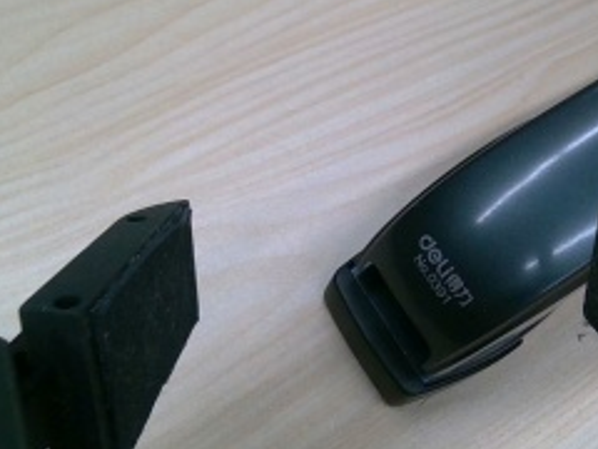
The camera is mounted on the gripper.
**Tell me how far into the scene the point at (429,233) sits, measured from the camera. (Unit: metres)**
0.136 metres

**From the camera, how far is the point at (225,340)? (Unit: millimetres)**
171 millimetres

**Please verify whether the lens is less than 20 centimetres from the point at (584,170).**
Yes

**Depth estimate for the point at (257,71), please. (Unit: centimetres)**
22.0 centimetres

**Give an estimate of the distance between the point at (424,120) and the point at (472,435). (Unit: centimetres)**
12.0 centimetres

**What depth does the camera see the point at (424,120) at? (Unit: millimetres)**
215 millimetres

